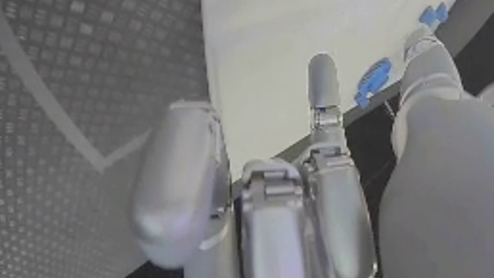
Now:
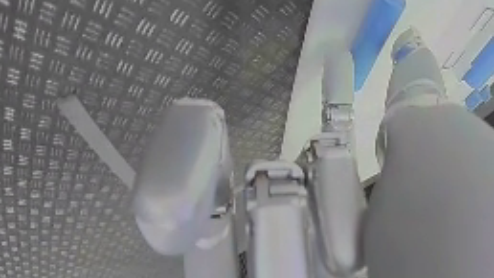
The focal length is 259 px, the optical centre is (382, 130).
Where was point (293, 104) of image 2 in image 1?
out of view
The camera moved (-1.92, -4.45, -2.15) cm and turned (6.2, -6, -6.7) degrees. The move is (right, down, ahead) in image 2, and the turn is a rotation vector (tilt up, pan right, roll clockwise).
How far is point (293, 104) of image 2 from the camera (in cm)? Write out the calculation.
Same point in image 1: out of view, so can't triangulate
Depth ≈ 15.1 cm
